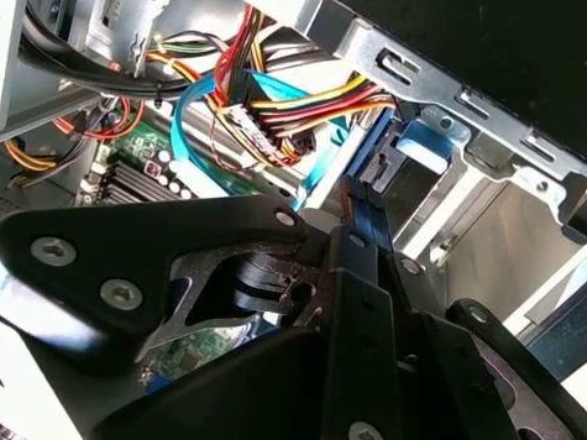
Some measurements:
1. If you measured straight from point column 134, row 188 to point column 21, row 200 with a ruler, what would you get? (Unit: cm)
8.3 cm.
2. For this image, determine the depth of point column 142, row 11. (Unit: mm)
256 mm.
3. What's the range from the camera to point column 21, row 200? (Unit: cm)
36.0 cm.
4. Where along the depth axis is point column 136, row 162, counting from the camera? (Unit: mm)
349 mm.
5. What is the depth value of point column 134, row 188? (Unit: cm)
35.4 cm.
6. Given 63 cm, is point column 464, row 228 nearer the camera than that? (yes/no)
Yes.
